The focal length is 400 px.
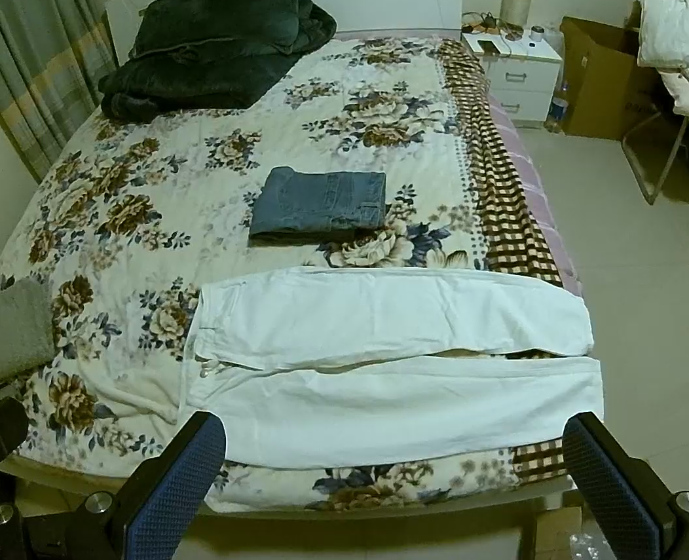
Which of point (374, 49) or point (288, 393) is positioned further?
point (374, 49)

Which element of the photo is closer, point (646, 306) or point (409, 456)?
point (409, 456)

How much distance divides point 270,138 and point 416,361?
0.83 meters

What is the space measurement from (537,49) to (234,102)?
1.46 m

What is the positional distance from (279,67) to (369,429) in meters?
1.37

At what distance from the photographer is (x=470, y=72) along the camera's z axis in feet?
4.51

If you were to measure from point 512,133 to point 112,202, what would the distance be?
127.3cm

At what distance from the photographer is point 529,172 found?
1031 millimetres

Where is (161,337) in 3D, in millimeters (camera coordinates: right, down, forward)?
(-407, 121, 827)

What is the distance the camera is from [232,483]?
0.68 metres

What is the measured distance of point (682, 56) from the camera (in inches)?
42.35

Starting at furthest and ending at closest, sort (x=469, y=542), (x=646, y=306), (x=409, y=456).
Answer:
(x=646, y=306), (x=469, y=542), (x=409, y=456)

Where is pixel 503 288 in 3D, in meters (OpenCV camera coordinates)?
(0.333, 0.016, 0.805)

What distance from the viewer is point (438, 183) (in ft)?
3.27

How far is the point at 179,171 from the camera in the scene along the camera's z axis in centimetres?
114.2

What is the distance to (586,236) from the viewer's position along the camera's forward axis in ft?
5.03

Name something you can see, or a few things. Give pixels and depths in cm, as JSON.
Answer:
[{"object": "nightstand", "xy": [519, 69], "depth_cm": 163.1}]

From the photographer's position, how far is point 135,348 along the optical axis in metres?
0.81
